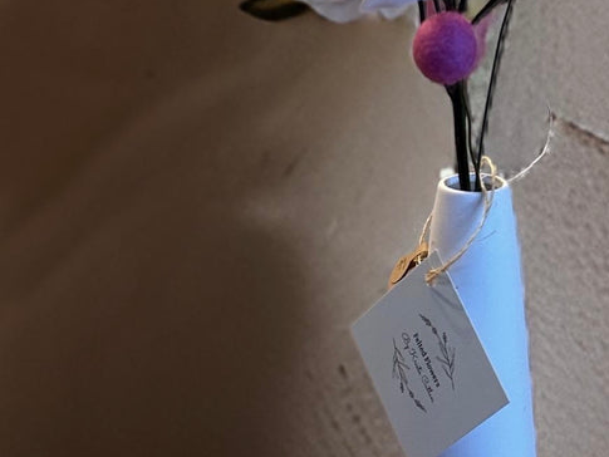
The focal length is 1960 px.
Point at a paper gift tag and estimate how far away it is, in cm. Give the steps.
Location: (427, 363)
Opposite edges: (408, 273), (447, 446)
Span in the image = sqrt((447 - 408)^2 + (446 - 273)^2) = 177 px
True span: about 7.2 cm
Depth = focal length * true span / span in the image = 1960 * 7.2 / 177 = 79.7 cm
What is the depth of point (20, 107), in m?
0.915
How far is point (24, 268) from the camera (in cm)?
92.6
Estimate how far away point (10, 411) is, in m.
0.935
